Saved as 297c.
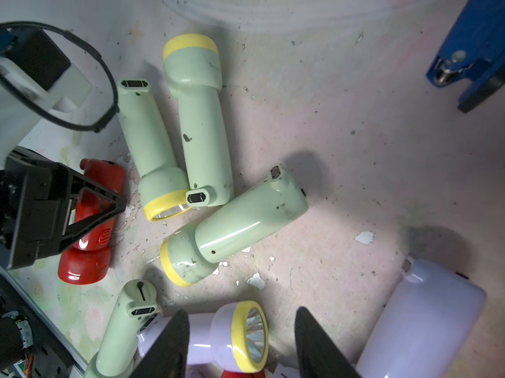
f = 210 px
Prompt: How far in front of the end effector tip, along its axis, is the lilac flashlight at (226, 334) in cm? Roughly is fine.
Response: 4 centimeters

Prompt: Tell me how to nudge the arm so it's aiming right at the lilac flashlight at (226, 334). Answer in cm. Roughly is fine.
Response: left by 1 centimeter, then down by 7 centimeters

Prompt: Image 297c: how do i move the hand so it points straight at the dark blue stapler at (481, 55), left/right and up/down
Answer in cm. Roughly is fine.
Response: right by 13 centimeters, then up by 10 centimeters

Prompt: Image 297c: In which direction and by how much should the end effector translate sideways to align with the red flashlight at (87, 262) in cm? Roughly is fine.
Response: left by 16 centimeters

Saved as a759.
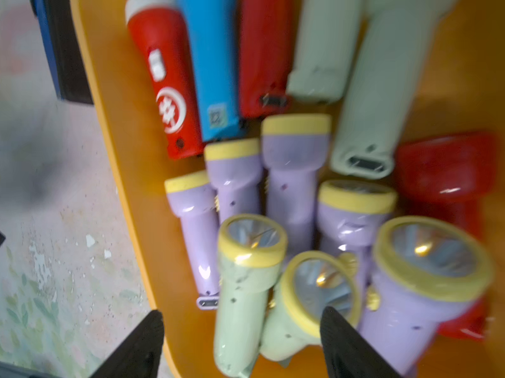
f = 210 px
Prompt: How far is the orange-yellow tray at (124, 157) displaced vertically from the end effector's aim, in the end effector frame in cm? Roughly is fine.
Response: up by 4 centimeters

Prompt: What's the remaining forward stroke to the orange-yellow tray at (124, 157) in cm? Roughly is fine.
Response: 10 centimeters

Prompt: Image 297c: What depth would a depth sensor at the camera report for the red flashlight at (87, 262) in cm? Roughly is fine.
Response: 22 centimeters

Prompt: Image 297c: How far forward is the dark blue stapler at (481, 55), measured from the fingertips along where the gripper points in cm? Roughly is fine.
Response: 7 centimeters

